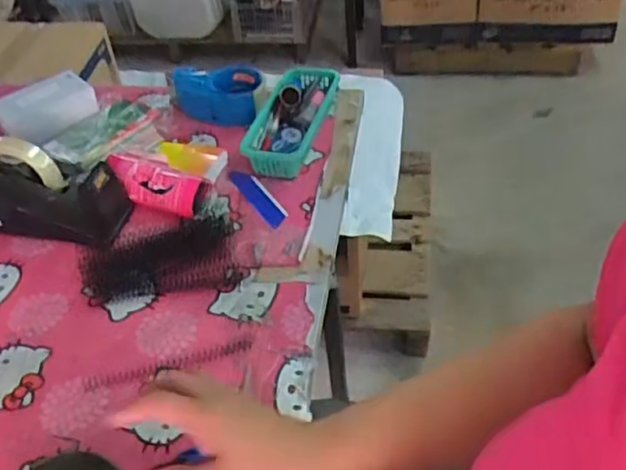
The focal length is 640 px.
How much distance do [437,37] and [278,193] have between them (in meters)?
1.406

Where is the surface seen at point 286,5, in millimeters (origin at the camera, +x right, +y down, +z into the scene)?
(-93, -793, 2158)

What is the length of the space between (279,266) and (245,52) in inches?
72.08

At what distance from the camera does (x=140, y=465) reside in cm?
58.7

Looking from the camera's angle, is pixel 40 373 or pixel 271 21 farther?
pixel 271 21

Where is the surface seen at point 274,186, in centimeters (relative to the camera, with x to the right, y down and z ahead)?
(-5.3, -6.6, 85.8)

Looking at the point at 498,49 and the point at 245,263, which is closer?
the point at 245,263

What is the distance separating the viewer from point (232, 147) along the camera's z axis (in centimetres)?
90.8

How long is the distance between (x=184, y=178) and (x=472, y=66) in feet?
5.159

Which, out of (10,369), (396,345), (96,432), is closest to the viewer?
(96,432)

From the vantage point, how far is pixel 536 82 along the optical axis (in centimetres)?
220.4

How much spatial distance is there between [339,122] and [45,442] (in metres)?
0.584

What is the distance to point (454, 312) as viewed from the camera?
59.74 inches

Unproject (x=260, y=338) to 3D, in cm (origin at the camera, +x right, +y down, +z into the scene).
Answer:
(-5.6, 11.0, 67.7)

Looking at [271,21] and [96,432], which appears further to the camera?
[271,21]

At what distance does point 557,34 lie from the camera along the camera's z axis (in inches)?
87.29

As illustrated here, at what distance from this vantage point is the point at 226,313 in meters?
0.705

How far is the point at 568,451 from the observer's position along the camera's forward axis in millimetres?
272

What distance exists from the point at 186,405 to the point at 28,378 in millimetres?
296

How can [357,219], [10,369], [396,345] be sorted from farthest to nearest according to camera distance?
[396,345] > [357,219] > [10,369]

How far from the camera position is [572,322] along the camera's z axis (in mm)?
452

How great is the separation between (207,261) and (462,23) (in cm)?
166.3

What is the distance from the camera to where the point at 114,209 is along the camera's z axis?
77.5cm
